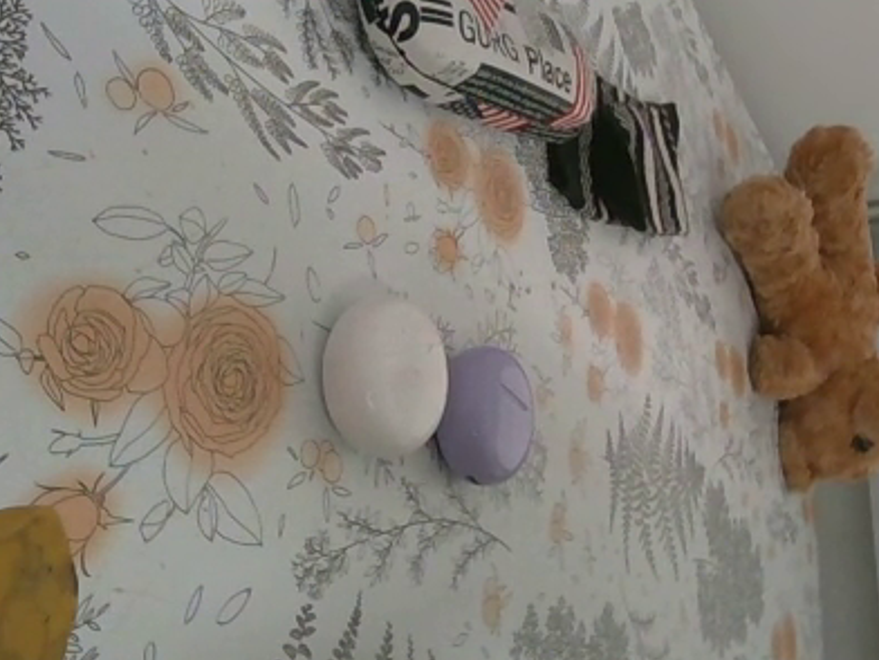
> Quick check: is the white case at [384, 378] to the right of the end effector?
Nope.
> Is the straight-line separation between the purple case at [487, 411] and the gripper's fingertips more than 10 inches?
Nope.
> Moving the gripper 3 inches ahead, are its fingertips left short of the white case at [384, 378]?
Yep.
